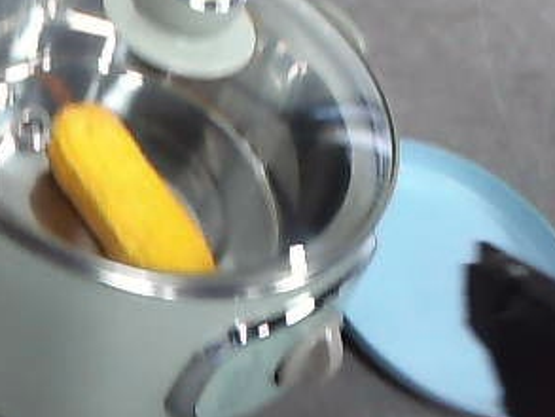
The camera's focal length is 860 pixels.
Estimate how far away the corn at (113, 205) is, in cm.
41.0
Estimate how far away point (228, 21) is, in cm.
36.1
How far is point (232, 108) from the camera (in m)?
0.497
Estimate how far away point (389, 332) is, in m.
0.507
